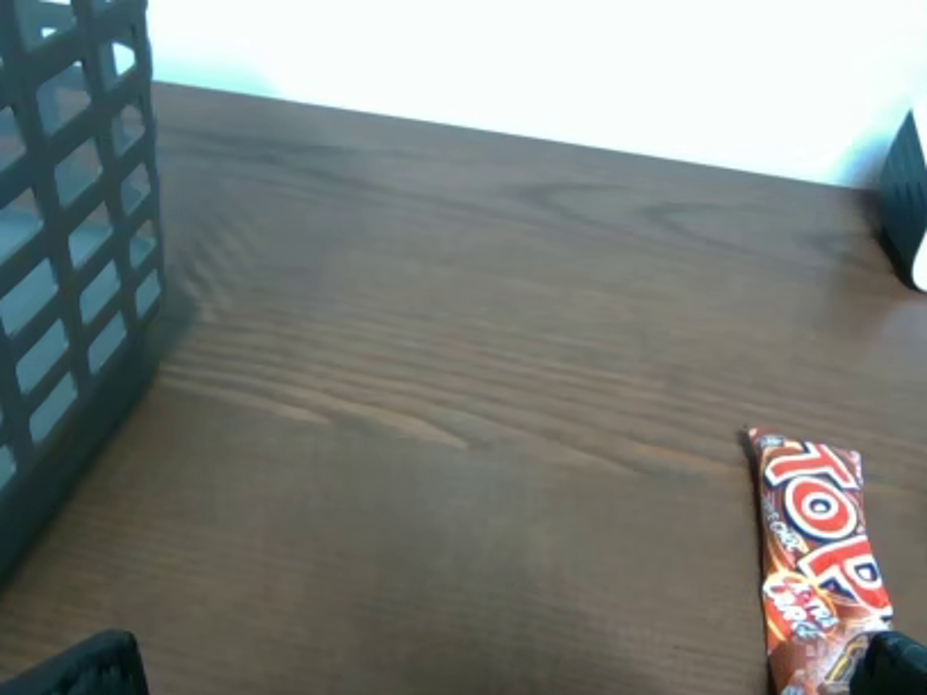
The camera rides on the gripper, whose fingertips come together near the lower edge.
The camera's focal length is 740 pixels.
Which way should I jog the tool to line it up with the red-orange snack packet seen at (x=823, y=593), left or right?
Answer:
right
tcp to the red-orange snack packet seen at (x=823, y=593) along the approach axis, how far
Answer in cm.
Answer:
around 14 cm
